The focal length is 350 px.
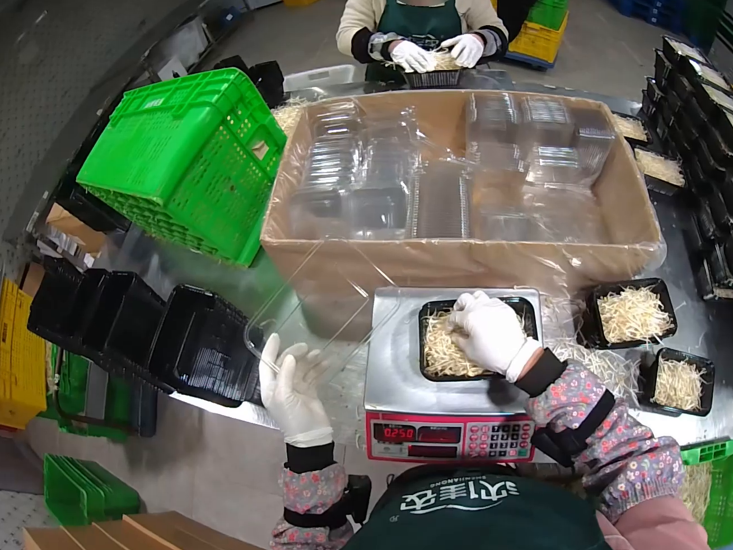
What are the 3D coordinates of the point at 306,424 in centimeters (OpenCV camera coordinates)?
(-7.0, 16.9, 36.0)

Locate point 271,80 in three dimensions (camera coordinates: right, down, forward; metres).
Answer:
(-0.358, -0.718, 1.094)

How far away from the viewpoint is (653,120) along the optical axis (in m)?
0.754

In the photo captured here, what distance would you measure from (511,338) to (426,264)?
0.714ft

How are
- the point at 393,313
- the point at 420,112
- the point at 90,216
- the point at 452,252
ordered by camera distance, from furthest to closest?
the point at 90,216 → the point at 420,112 → the point at 393,313 → the point at 452,252

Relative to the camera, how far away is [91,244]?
109.9cm

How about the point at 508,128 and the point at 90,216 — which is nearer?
the point at 508,128

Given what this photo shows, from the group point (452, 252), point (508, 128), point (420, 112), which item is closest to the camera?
point (452, 252)

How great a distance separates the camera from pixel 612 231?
2.009 feet

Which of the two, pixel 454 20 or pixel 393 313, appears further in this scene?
pixel 454 20

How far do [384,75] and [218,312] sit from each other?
0.984 m

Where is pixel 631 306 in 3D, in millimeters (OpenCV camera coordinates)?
(488, 55, 497)

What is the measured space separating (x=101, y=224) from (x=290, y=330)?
84.0 centimetres

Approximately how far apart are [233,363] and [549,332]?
0.609 metres

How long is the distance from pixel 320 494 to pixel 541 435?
28.7 centimetres

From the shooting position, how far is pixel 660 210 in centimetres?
65.2

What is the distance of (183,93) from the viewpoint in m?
0.609

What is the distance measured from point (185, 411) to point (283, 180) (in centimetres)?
130.6

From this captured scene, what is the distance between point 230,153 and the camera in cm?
66.6

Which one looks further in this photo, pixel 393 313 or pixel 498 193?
pixel 498 193

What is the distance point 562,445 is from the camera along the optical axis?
0.330 meters

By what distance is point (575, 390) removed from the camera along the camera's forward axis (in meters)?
0.318

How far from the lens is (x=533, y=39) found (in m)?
1.827
